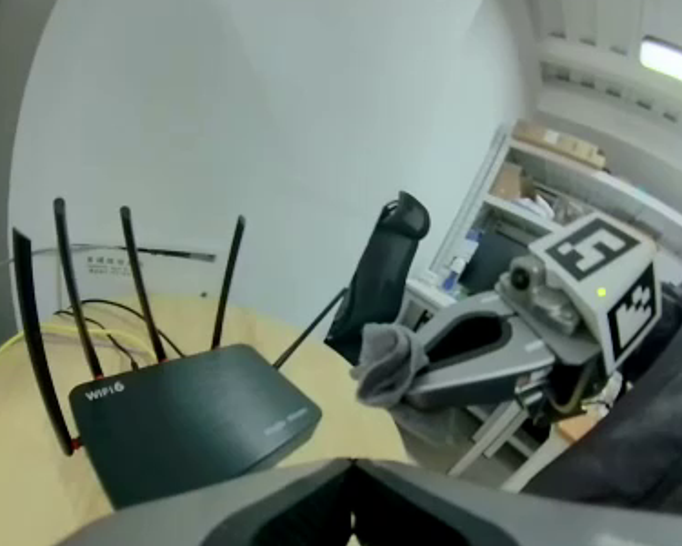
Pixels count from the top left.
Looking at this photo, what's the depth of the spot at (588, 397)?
136 mm
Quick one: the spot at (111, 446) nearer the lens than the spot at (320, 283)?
Yes
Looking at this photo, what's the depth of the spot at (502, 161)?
1643 mm
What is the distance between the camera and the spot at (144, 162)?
434 mm
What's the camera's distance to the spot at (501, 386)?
148 mm
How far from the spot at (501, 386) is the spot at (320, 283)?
774 mm
